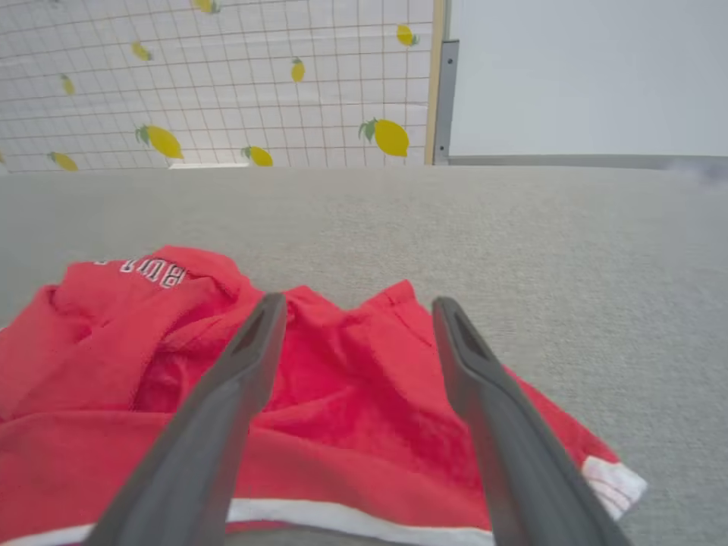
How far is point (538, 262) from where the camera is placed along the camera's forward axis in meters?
0.280

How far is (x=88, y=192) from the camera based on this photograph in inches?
15.84

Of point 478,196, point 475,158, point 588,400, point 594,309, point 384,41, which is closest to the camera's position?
point 588,400

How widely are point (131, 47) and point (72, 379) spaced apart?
37.36 inches

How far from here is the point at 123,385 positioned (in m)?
0.146

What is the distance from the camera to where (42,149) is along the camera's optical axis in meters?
0.997

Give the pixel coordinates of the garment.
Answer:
(111, 394)

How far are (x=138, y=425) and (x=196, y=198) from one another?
0.286 meters

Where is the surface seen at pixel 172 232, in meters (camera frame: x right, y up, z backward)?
(-0.170, 0.036, -0.326)

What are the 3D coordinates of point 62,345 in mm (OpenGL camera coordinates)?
(-135, -32, -160)

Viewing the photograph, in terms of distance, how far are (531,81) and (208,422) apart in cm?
109.0

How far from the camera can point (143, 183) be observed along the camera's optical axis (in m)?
0.415

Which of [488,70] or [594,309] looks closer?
[594,309]

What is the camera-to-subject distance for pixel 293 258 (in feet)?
0.960

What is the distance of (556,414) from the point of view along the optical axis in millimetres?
187

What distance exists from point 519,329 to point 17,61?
1241 mm

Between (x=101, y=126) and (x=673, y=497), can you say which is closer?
(x=673, y=497)

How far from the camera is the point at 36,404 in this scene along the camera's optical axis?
0.140 m
